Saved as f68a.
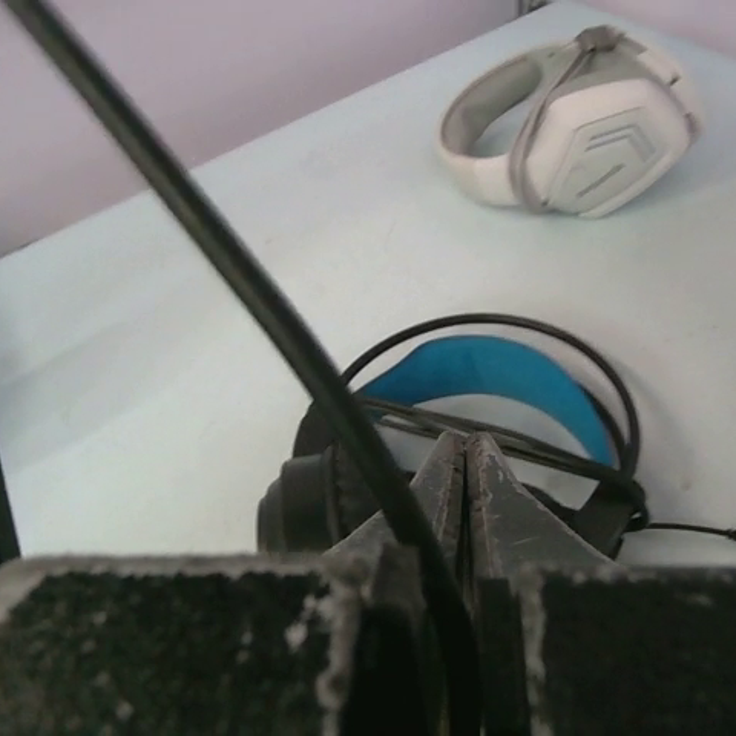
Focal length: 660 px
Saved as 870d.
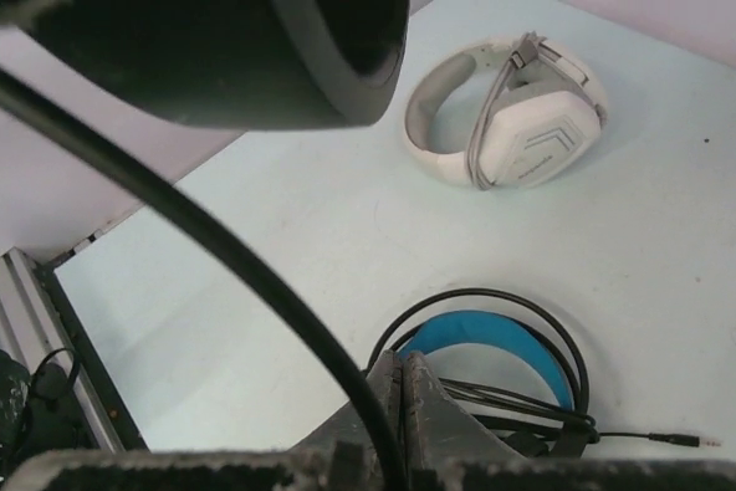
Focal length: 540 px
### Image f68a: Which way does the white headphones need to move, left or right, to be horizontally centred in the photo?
left

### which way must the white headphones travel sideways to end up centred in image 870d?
left

